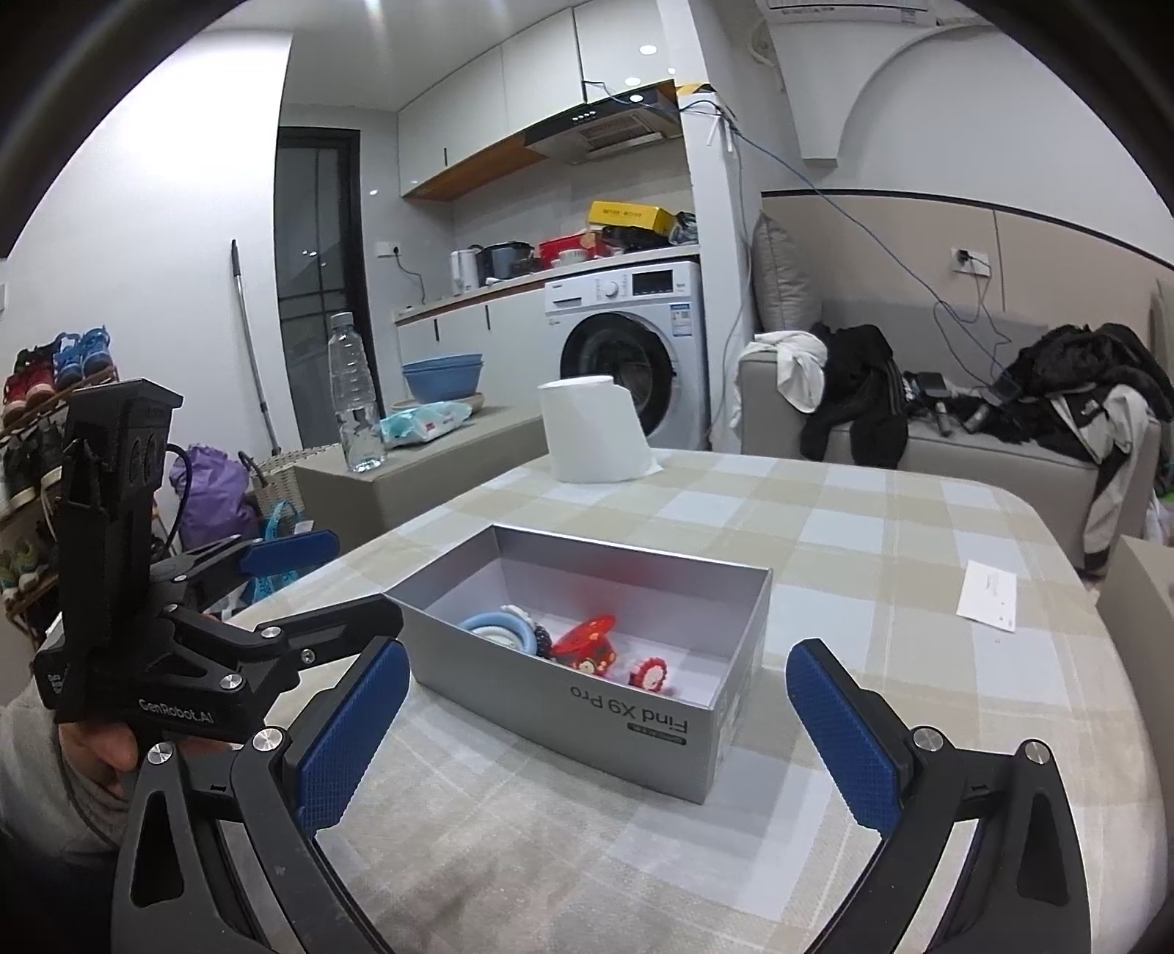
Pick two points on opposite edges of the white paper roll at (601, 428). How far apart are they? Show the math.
Physical span ~ 11.7 cm
Opposite edges: (546, 439), (638, 421)
Span in pixels = sqrt((638 - 546)**2 + (439 - 421)**2) = 94 px
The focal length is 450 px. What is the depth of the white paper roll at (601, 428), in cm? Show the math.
Depth = focal length * physical span / span in pixels = 450 * 11.7 / 94 = 56.0 cm
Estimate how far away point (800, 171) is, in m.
1.327
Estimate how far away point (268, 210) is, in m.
1.019
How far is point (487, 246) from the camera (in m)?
2.296
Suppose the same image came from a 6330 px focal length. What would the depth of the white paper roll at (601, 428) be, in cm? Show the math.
Depth = focal length * physical span / span in pixels = 6330 * 11.7 / 94 = 787.9 cm
